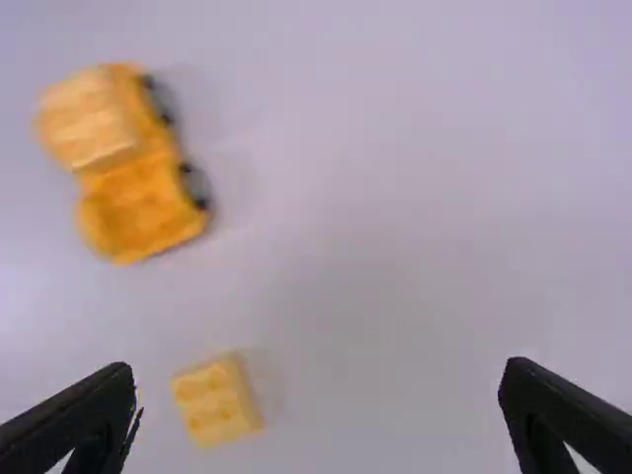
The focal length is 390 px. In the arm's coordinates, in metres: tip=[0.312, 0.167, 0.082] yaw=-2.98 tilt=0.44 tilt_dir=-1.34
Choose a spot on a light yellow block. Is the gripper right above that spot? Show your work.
Light yellow block: at (211, 394)
Where the gripper would land: (327, 301)
Gap right in the picture ~ -0.060 m
Gap up in the picture ~ -0.044 m
Picture right, in the arm's axes = (cos(yaw), sin(yaw)) = (cos(-2.98), sin(-2.98)) = (-0.987, -0.161)
Picture up, in the arm's axes = (-sin(yaw), cos(yaw)) = (0.161, -0.987)
Move = gap right * picture right + gap up * picture up = -0.060 * (-0.987, -0.161) + (-0.044) * (0.161, -0.987) = (0.052, 0.053) m
Target = tip + move = (0.312, 0.167) + (0.052, 0.053) = (0.364, 0.220) m
Length of the move = sqrt(0.052**2 + 0.053**2) = 0.074 m
Lined up (within 0.02 m)? 0.074 >= 0.02, so no
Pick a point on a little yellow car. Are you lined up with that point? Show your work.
Little yellow car: at (104, 120)
Where the gripper would land: (327, 301)
Gap right in the picture ~ -0.101 m
Gap up in the picture ~ 0.090 m
Picture right, in the arm's axes = (cos(yaw), sin(yaw)) = (cos(-2.98), sin(-2.98)) = (-0.987, -0.161)
Picture up, in the arm's axes = (-sin(yaw), cos(yaw)) = (0.161, -0.987)
Move = gap right * picture right + gap up * picture up = -0.101 * (-0.987, -0.161) + 0.090 * (0.161, -0.987) = (0.114, -0.073) m
Target = tip + move = (0.312, 0.167) + (0.114, -0.073) = (0.426, 0.094) m
Length of the move = sqrt(0.114**2 + (-0.073)**2) = 0.135 m
Lined up (within 0.02 m)? 0.135 >= 0.02, so no
